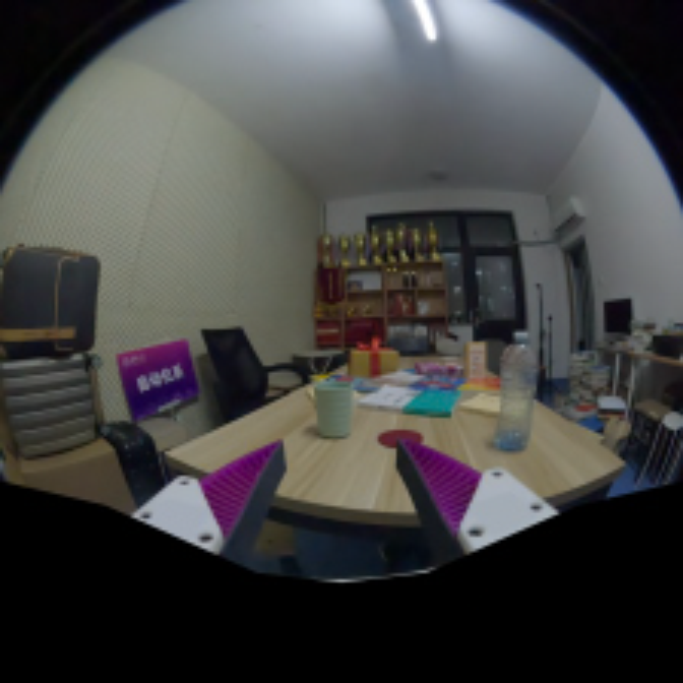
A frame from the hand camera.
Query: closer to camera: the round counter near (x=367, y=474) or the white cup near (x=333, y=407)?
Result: The round counter sits closer.
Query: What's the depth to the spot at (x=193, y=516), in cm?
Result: Roughly 6.4 cm from the viewpoint.
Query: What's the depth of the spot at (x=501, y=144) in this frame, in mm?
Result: The camera is 1975 mm from the spot at (x=501, y=144).
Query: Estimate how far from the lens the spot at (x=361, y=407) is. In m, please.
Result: Close to 0.746 m.
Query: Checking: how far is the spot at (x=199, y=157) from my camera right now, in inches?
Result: 58.7 in from the camera.
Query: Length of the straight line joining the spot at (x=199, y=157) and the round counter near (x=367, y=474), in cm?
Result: Roughly 232.7 cm in a straight line.
